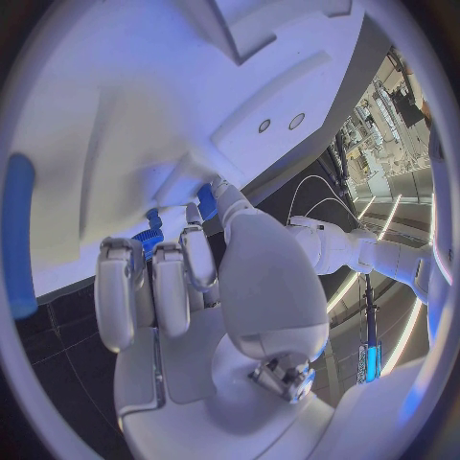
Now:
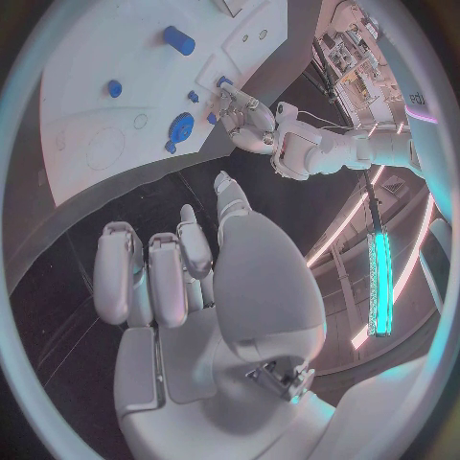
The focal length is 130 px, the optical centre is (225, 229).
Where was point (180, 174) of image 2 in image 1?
hidden
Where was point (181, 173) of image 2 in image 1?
hidden
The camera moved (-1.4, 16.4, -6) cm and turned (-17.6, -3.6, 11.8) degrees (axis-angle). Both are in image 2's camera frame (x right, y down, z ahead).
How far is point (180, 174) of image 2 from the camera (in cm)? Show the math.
Match in image 1: hidden, so can't triangulate
Depth ≈ 88.0 cm
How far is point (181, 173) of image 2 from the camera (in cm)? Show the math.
Match in image 1: hidden, so can't triangulate
Depth ≈ 88.6 cm
